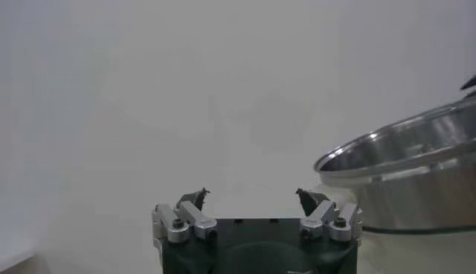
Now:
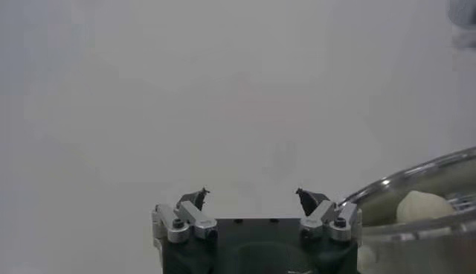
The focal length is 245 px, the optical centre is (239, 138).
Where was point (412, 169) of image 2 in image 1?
[400, 122]
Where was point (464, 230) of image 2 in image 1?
[441, 168]
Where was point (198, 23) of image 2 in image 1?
out of view
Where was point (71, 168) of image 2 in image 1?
[56, 118]
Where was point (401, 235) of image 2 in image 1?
[382, 175]
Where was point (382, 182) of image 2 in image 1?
[369, 135]
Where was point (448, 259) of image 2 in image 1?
[423, 196]
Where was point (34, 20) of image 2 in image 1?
out of view
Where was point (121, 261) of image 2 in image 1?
[112, 210]
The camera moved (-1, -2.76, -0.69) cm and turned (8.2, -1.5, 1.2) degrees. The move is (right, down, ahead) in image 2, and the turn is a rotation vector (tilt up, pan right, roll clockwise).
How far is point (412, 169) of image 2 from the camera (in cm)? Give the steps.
In image 1: (400, 122)
Lens distortion: small
With the camera's turn undone = (400, 122) rotated by (-8.2, 1.5, -1.2) degrees = (409, 154)
Disparity in y = 154 - 169 = -15 px
Pixels from centre = 154 - 138 = 16 px
Depth = (focal length * move down - pixels from centre * move ahead) / disparity = (245 * (-2.76) - 16 * (-0.69)) / (-15) = (-676.2 - (-11.04)) / (-15) = -665.16 / (-15) = 44.3 cm
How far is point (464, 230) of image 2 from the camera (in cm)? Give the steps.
In image 1: (441, 168)
Lens distortion: small
With the camera's turn undone = (441, 168) rotated by (-8.2, 1.5, -1.2) degrees = (459, 201)
Disparity in y = 201 - 230 = -29 px
Pixels from centre = 201 - 138 = 63 px
Depth = (focal length * move down - pixels from centre * move ahead) / disparity = (245 * (-2.76) - 63 * (-0.69)) / (-29) = (-676.2 - (-43.47)) / (-29) = -632.73 / (-29) = 21.8 cm
